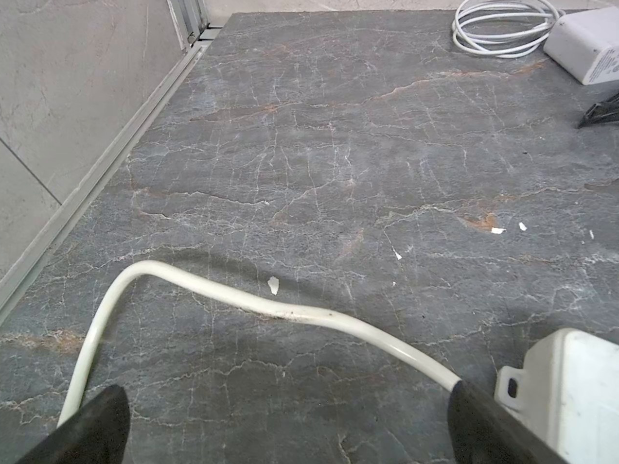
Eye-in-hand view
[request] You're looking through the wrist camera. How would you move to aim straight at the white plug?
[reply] 22.9 centimeters right, then 8.7 centimeters up
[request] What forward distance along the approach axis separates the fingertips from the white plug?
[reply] roughly 19.5 centimeters
